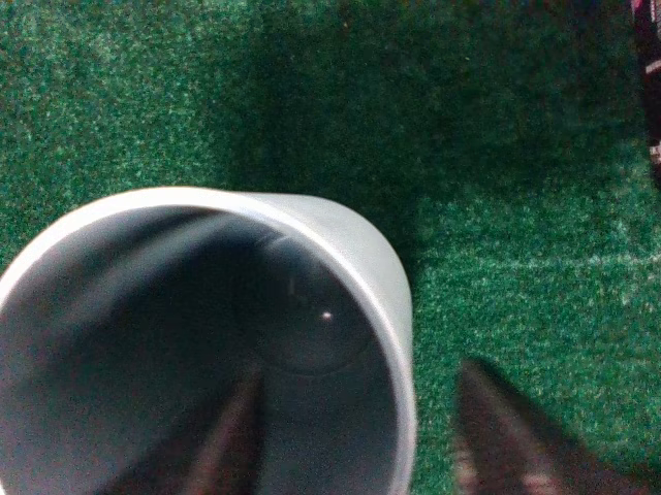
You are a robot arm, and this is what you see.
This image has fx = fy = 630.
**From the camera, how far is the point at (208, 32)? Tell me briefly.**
From where the picture was taken, the point at (208, 32) is about 20.0 centimeters away.

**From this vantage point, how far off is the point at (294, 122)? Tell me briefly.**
The z-distance from the camera to the point at (294, 122) is 19.9 centimeters.

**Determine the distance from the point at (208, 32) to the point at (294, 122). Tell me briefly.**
The distance of the point at (208, 32) from the point at (294, 122) is about 3.9 centimeters.

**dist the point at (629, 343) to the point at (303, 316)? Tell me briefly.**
Going straight from the point at (629, 343) to the point at (303, 316) covers 10.0 centimeters.

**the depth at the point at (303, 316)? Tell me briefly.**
Measured from the camera, the point at (303, 316) is 20.3 centimeters away.

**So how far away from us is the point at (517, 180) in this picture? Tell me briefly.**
In this image, the depth of the point at (517, 180) is roughly 19.2 centimeters.

